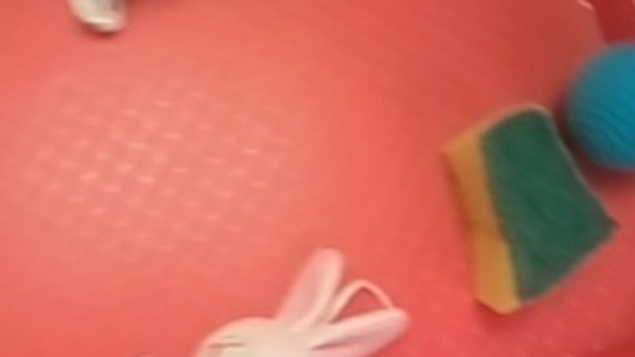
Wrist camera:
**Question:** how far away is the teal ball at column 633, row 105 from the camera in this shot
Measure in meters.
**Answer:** Roughly 0.22 m from the viewpoint.

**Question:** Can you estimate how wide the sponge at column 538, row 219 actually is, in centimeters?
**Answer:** I'd put it at 4 cm.

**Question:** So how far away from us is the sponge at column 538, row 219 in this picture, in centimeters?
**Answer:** Somewhere near 22 cm.

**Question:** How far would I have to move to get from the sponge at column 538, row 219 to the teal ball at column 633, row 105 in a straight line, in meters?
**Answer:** I get 0.05 m.

